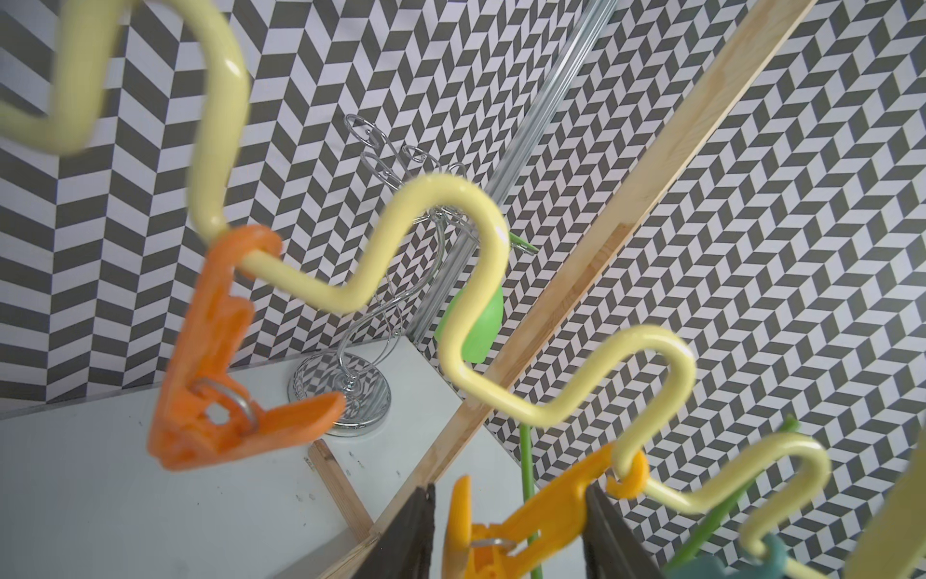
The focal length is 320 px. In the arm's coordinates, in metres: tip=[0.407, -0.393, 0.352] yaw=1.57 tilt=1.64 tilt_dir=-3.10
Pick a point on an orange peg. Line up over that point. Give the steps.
Orange peg: at (194, 377)
Spot straight below the gripper: (476, 511)
Offset right in the image: about -0.086 m
Offset up in the image: about 0.006 m
Image right, in the arm's axes = (cos(yaw), sin(yaw)) = (cos(1.57), sin(1.57)) = (0.001, 1.000)
Image up, in the arm's axes = (-sin(yaw), cos(yaw)) = (-1.000, 0.001)
Move = offset right * image right + offset up * image up = -0.086 * (0.001, 1.000) + 0.006 * (-1.000, 0.001) = (-0.006, -0.086) m
New position = tip + move = (0.407, -0.393) + (-0.006, -0.086) = (0.401, -0.479) m
Distance to move = sqrt((-0.006)^2 + (-0.086)^2) = 0.086 m
Already lined up (within 0.02 m)? 0.086 >= 0.02, so no
